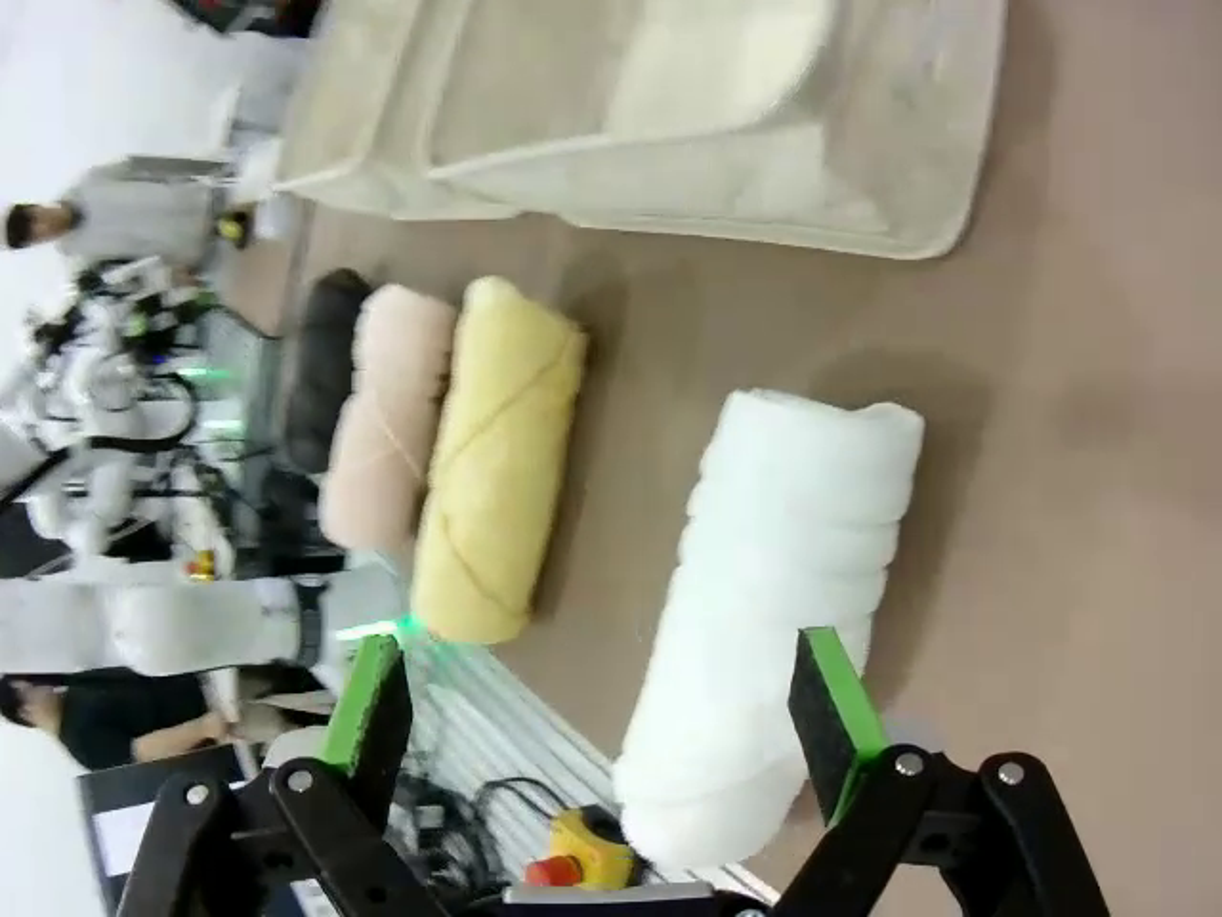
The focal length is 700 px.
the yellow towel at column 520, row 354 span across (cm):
8.2
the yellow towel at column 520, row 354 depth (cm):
39.0
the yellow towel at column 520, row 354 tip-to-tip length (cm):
21.7
